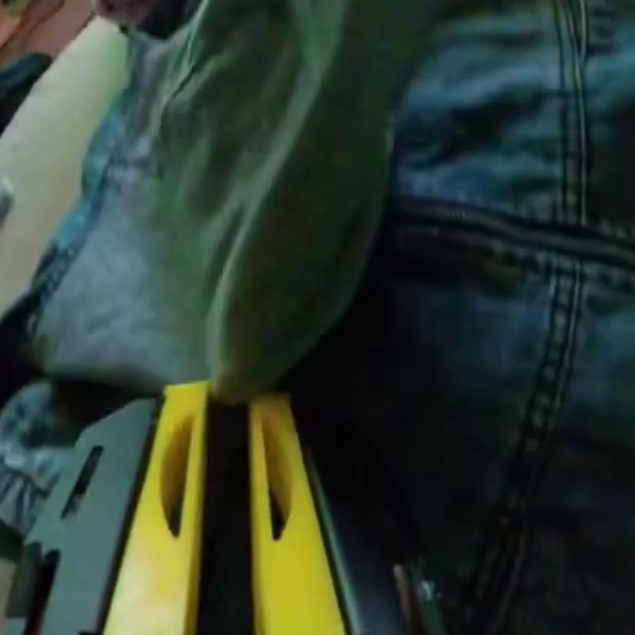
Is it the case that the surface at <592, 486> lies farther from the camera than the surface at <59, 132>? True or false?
False
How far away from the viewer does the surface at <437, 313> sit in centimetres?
17.6
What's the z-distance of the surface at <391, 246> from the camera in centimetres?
19.3
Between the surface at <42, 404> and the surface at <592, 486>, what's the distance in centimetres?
25.6
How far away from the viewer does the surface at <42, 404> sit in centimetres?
19.3
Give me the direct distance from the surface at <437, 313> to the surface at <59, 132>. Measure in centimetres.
45.6
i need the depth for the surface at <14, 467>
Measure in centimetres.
17.3
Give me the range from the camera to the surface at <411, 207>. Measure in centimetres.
19.5
